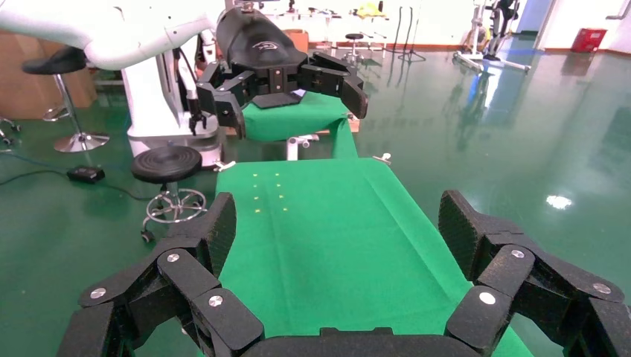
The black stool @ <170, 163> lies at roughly 4.5 ft from the camera.
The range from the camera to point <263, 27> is 1.1 ft.
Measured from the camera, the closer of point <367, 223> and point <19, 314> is point <367, 223>.
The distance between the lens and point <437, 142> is 8.0 ft.
